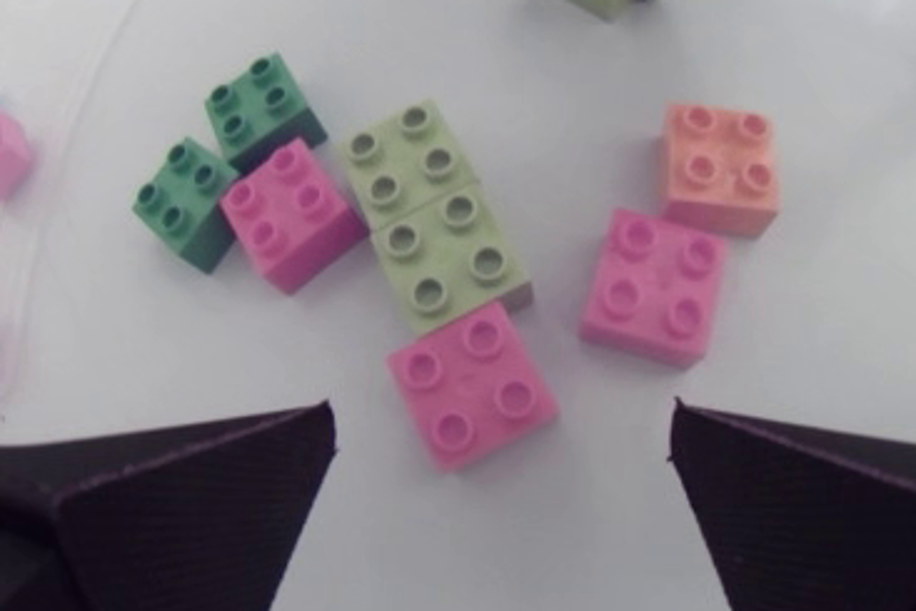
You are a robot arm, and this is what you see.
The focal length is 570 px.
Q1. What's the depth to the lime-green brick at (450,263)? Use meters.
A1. about 0.139 m

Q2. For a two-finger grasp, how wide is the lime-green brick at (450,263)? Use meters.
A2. about 0.029 m

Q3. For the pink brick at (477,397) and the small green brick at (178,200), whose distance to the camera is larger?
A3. the small green brick

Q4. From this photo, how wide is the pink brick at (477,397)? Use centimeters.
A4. about 3.0 cm

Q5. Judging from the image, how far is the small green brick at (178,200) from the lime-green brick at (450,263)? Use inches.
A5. about 3.6 in

